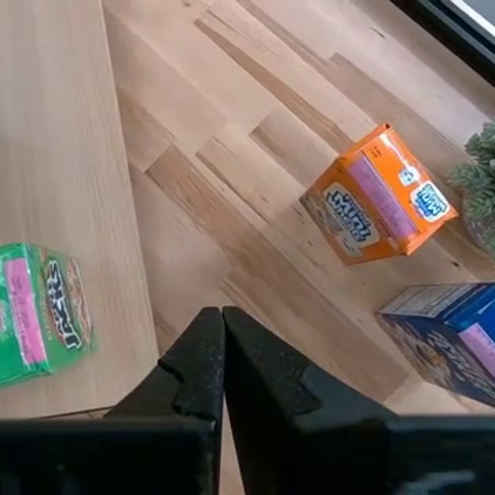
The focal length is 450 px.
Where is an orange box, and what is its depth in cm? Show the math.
Pixel: (374, 201)
Opposite edges: (339, 156), (412, 251)
Apparent size = √((412 − 339)² + (251 − 156)²) = 120 px
Actual size ≈ 7.3 cm
Depth = focal length × actual size ÷ apparent size = 450 × 7.3 ÷ 120 = 27.4 cm
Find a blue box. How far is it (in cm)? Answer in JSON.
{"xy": [472, 343], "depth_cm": 26.1}
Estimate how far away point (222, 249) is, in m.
0.397
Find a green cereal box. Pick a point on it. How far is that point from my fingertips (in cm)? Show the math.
Where the fingertips would meet: pixel (227, 324), depth ≈ 10.9 cm
Green cereal box: pixel (26, 323), depth ≈ 22.9 cm
Forward = object depth − fingertip depth = 22.9 − 10.9 = 12.0 cm
Right of the fingertips ≈ -9.1 cm
Down from the fingertips ≈ 2.0 cm
Total distance = √(forward² + right² + down²) = √(12.0² + (-9.1)² + 2.0²) = 15.2 cm
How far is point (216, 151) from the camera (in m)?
0.406
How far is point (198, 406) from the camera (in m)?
0.060
